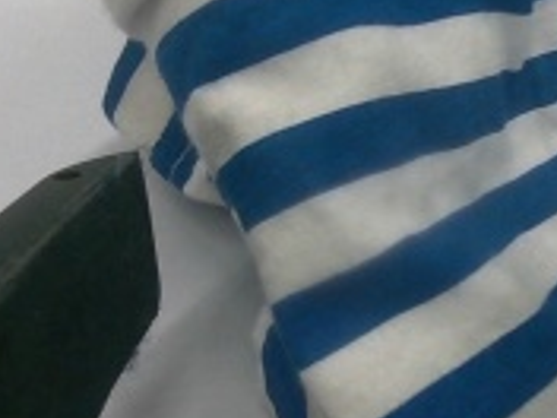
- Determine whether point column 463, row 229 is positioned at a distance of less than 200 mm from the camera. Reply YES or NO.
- YES.
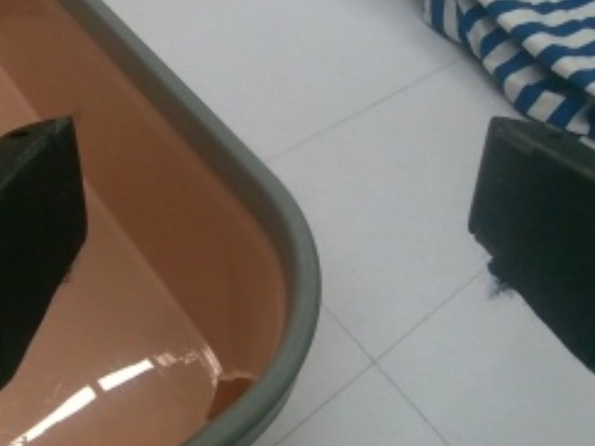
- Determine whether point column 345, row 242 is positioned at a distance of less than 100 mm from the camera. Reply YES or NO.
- NO.
